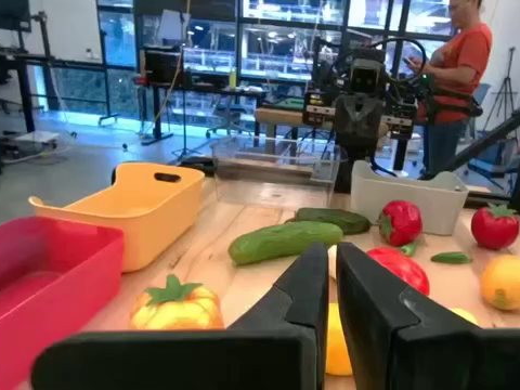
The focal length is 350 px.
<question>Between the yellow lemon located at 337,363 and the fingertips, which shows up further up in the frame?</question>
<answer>The fingertips.</answer>
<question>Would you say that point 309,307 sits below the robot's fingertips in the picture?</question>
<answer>Yes.</answer>
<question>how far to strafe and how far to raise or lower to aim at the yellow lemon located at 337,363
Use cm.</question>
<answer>2.0 cm to the right; 16.5 cm down.</answer>
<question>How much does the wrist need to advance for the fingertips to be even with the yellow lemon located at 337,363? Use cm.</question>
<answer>12.2 cm.</answer>
